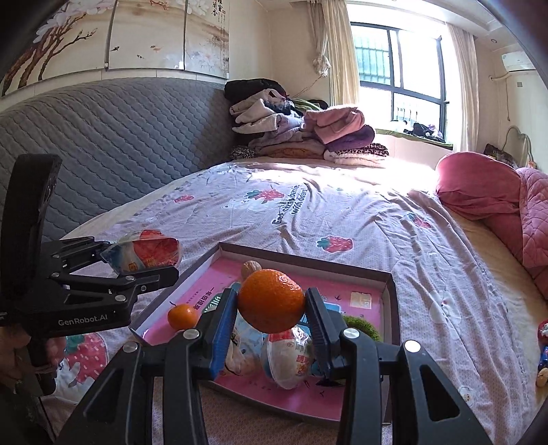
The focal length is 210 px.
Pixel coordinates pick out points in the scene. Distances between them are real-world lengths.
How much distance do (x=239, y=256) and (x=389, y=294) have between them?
10.15 inches

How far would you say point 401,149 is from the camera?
7.042 feet

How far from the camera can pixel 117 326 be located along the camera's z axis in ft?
0.31

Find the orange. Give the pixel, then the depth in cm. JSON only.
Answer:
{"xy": [270, 301], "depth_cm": 10.5}

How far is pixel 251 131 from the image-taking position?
1.18m

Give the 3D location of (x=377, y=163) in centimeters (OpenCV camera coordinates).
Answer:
(60.2, -43.4, 103.1)

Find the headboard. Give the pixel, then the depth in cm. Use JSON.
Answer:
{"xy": [120, 137], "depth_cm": 61.0}

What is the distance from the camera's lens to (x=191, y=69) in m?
1.05

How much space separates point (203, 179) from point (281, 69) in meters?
2.43

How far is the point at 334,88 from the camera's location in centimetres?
197.4

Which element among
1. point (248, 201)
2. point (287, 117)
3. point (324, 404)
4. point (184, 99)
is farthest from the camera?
point (287, 117)

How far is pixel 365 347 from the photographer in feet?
0.21

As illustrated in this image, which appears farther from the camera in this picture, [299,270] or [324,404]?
[299,270]

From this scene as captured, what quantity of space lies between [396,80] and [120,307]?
3.80 metres

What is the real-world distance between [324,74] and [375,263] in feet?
8.79

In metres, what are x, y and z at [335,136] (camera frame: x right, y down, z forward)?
(0.346, -0.561, 1.006)

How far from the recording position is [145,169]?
0.76m

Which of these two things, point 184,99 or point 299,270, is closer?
point 299,270

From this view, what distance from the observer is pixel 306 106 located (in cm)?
153.1

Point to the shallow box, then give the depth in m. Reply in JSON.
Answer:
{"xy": [392, 308], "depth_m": 0.237}
